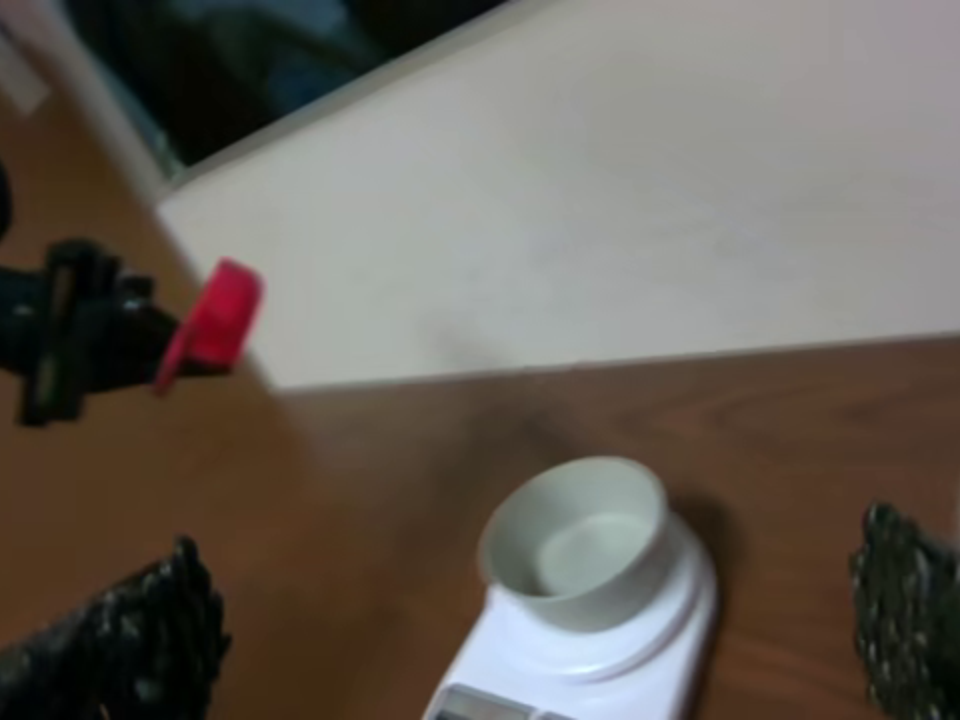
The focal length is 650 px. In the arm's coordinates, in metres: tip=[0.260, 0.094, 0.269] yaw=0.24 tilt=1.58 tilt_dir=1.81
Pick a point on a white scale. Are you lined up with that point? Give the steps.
White scale: pixel (535, 671)
Going straight down, the gripper lands: below the image
Error right in the image ≈ -0.092 m
Error up in the image ≈ 0.209 m
Image right, in the arm's axes = (cos(yaw), sin(yaw)) = (cos(0.24), sin(0.24)) = (0.971, 0.238)
Image up, in the arm's axes = (-sin(yaw), cos(yaw)) = (-0.238, 0.971)
Move = error right · image right + error up · image up = -0.092 · (0.971, 0.238) + 0.209 · (-0.238, 0.971) = (-0.139, 0.181) m
Target = tip + move = (0.260, 0.094) + (-0.139, 0.181) = (0.121, 0.275) m
Distance to move = √((-0.139)² + 0.181²) = 0.228 m
Lined up (within 0.02 m)? 0.228 ≥ 0.02, so no
